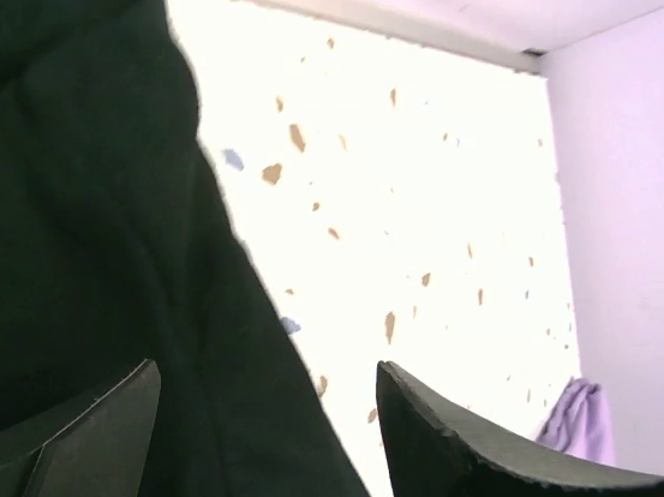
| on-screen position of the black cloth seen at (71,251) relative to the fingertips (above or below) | above |
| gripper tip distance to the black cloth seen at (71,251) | 8.0cm |
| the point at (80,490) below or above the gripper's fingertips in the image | below |
